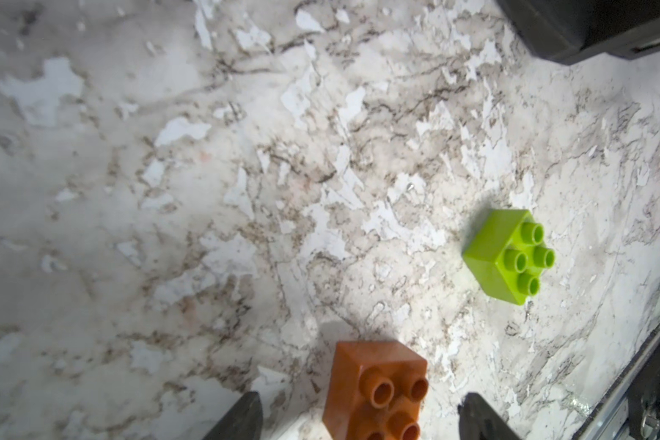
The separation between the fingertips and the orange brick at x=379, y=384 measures 0.009 metres.
